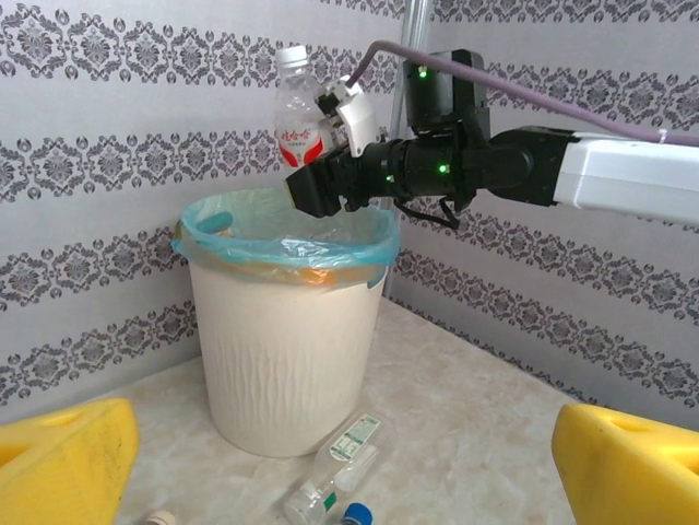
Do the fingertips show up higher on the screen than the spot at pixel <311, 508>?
Yes.
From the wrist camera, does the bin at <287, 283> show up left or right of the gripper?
Left.
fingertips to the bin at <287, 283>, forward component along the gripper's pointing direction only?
30.9 centimetres.
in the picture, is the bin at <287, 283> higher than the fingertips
Yes.
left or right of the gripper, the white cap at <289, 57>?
Left.
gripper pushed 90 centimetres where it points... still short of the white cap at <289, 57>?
No.
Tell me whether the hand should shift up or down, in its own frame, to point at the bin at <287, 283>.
Down.
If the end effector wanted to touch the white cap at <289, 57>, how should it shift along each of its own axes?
5.7 centimetres left, then 7.2 centimetres up, then 41.4 centimetres forward.
